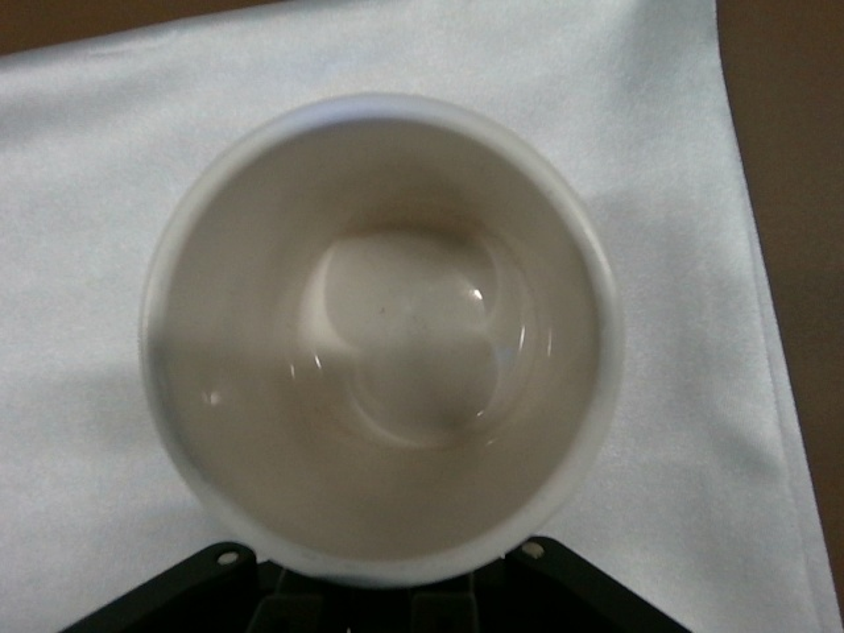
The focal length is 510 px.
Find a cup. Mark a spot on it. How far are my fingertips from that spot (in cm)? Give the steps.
Where the fingertips would meet: at (391, 504), depth ≈ 16.4 cm
Cup: at (383, 319), depth ≈ 16.9 cm
Forward = object depth − fingertip depth = 16.9 − 16.4 = 0.5 cm
Right of the fingertips ≈ -0.3 cm
Down from the fingertips ≈ -5.9 cm
Distance = √(forward² + right² + down²) = √(0.5² + (-0.3)² + (-5.9)²) = 5.9 cm
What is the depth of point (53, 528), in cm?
19.9
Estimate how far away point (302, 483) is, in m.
0.121
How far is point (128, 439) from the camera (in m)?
0.200
